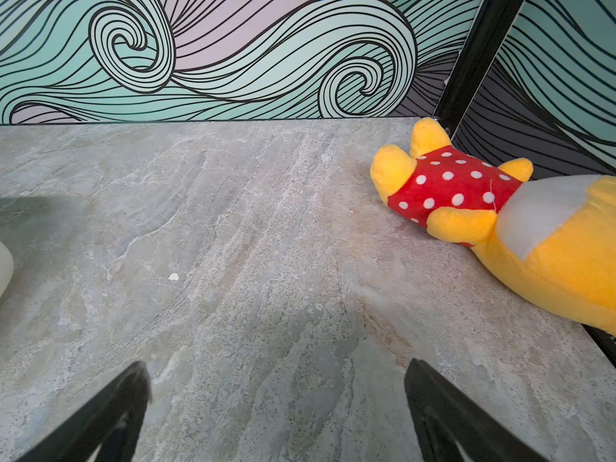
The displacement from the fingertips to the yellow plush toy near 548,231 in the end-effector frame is 17.2 centimetres right, 1.3 centimetres up and 8.3 centimetres forward.
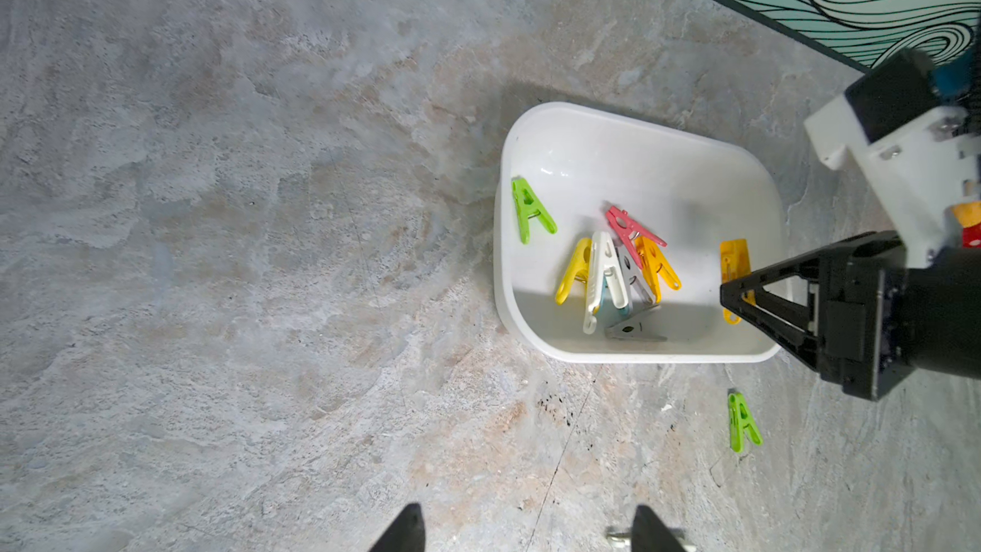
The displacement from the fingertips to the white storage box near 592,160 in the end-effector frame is 5.5 centimetres right, 4.8 centimetres up and 27.1 centimetres forward.
